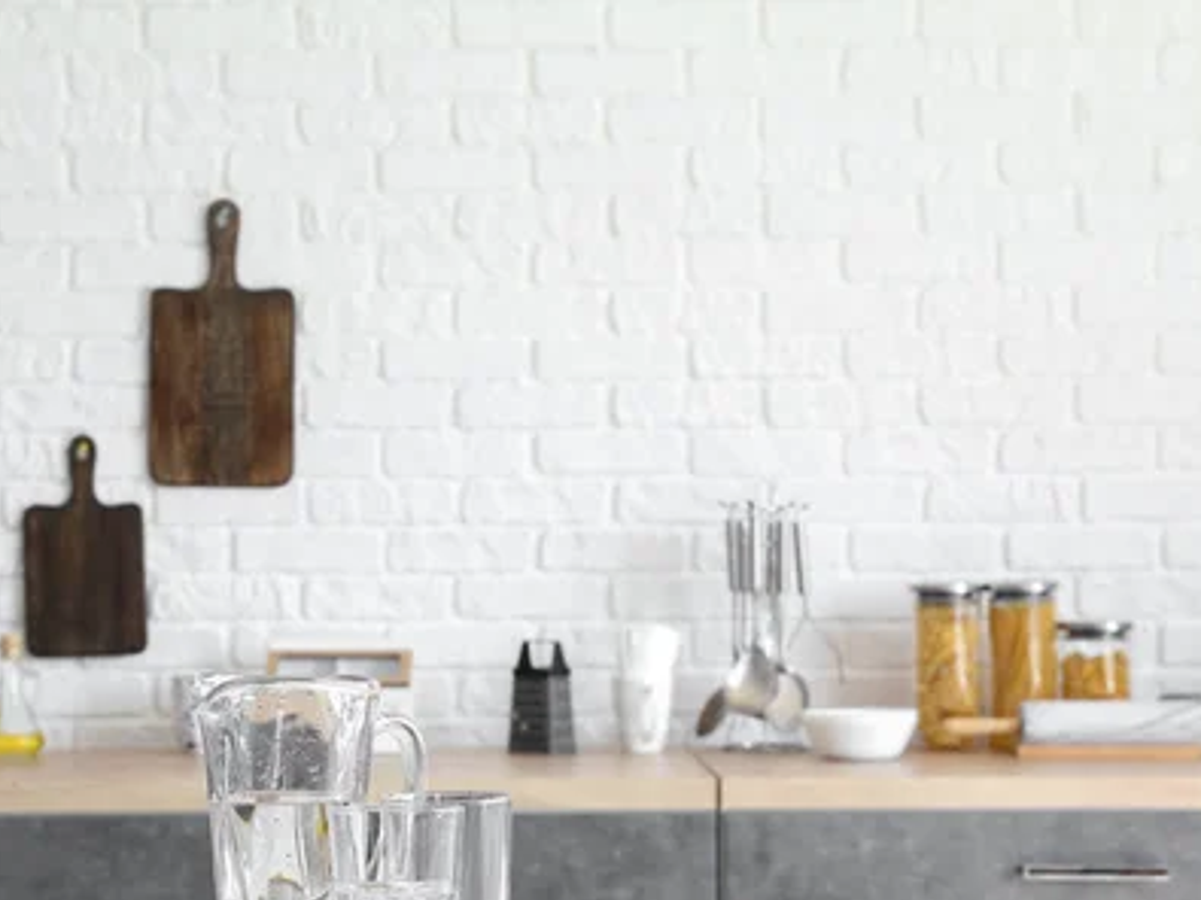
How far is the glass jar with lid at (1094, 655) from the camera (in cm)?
440.6
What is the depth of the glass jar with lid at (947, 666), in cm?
440.2
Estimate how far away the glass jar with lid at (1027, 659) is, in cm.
439.5
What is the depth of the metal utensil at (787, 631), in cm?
448.0
